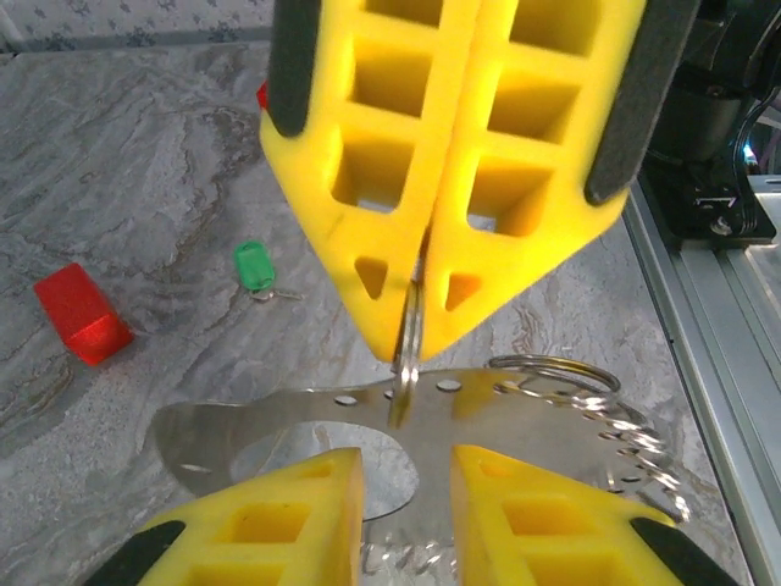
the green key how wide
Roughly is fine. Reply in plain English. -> Just about 2cm.
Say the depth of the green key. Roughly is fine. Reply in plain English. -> Roughly 33cm from the viewpoint.
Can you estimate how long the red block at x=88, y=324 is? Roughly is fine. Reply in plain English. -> Best guess, 7cm.
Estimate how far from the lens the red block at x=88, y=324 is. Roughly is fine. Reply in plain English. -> Somewhere near 28cm.
